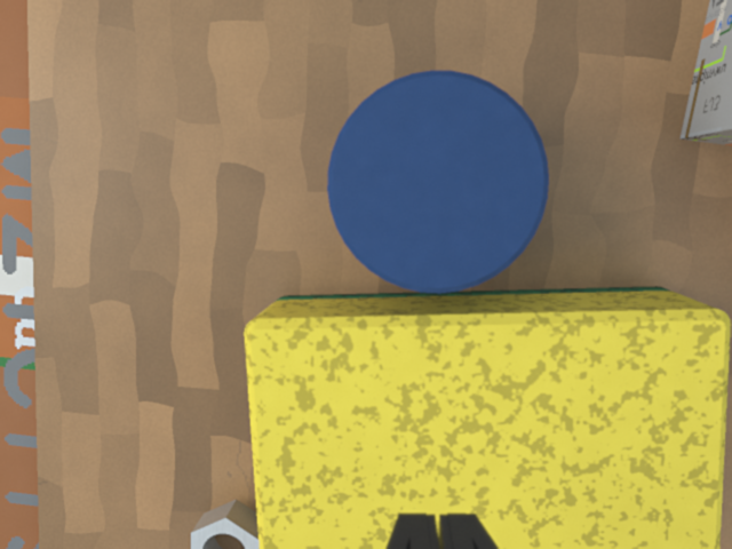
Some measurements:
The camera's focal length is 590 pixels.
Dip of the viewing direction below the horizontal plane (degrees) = 81
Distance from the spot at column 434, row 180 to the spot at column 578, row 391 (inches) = 2.2
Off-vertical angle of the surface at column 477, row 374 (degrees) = 90
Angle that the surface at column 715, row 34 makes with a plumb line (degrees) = 0
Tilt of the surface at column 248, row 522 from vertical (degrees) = 0
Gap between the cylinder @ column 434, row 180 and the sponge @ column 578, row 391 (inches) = 0.2
